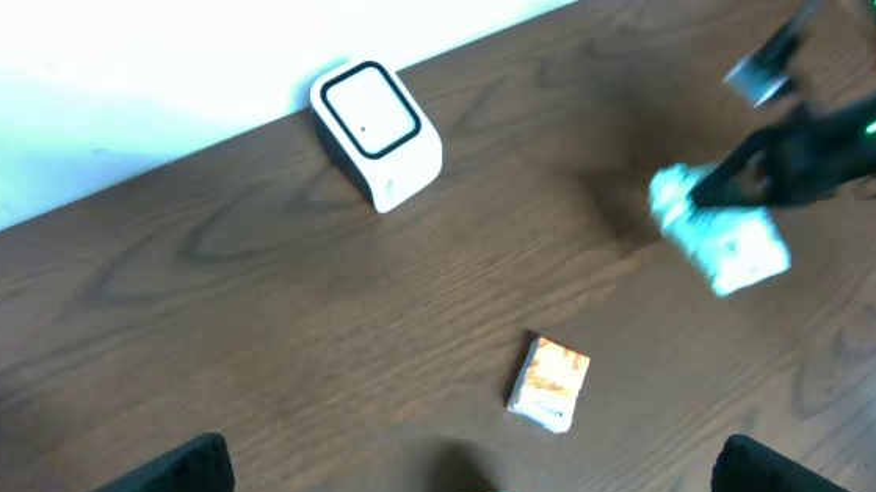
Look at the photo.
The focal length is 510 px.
The side-to-side move that centers the gripper on the white barcode scanner at (380, 140) is 3 inches to the left.
